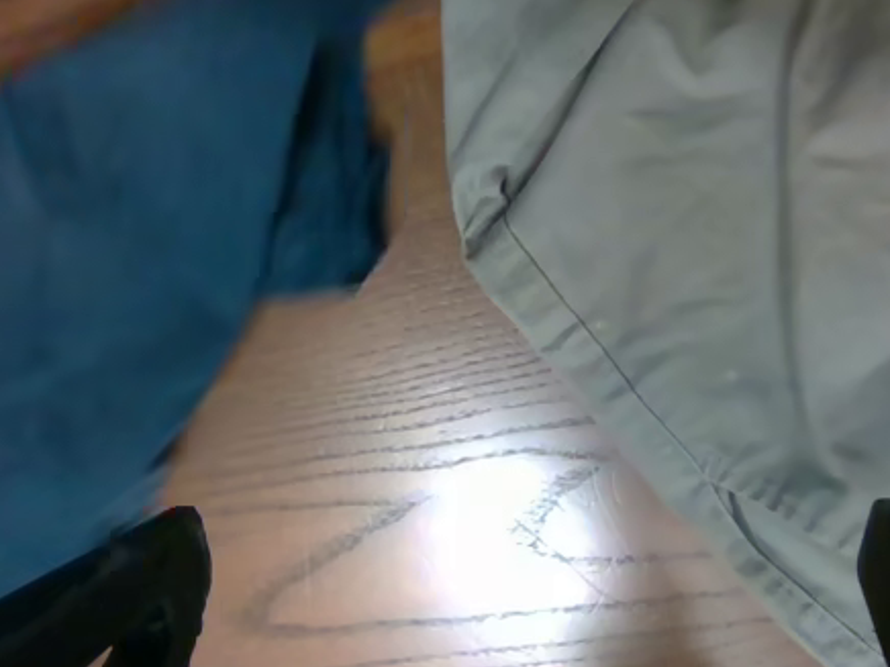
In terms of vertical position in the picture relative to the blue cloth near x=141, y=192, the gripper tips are further down.
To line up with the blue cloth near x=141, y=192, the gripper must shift left.
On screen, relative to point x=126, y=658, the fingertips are higher.
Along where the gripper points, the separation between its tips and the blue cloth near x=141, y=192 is 7.5 in.
